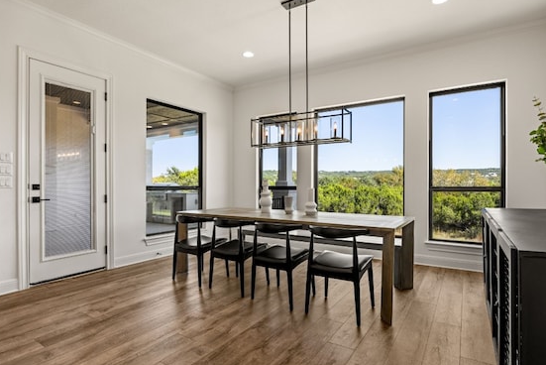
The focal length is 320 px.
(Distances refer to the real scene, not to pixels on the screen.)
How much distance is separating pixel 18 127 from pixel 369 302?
387 centimetres

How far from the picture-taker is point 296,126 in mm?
3709

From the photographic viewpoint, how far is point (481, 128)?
4.06 m

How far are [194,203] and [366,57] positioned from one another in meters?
3.58

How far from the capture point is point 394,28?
382cm

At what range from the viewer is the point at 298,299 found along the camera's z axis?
9.77ft

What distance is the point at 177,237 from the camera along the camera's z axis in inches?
146

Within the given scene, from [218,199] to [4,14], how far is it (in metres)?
3.70

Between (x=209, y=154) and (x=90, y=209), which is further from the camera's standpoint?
(x=209, y=154)

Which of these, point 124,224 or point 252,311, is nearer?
point 252,311

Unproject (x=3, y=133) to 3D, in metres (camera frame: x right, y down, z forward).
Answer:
(-2.66, -0.48, 3.11)

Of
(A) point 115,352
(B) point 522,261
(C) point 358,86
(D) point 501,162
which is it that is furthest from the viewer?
(C) point 358,86

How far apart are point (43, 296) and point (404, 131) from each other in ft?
15.3

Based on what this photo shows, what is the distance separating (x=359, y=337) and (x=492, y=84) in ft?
11.7

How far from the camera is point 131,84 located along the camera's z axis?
14.2 ft

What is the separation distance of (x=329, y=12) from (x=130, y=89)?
2.76 metres

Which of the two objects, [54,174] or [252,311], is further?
[54,174]

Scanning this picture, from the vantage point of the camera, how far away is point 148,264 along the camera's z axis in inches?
168

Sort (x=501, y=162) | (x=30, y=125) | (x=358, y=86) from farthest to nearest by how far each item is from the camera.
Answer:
(x=358, y=86)
(x=501, y=162)
(x=30, y=125)

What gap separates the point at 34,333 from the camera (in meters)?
2.26

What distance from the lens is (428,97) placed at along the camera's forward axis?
4.29m

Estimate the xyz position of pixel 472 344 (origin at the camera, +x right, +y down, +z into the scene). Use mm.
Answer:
(1353, 1102, 2127)

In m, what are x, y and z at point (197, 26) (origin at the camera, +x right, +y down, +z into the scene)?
(-0.89, -1.84, 3.76)
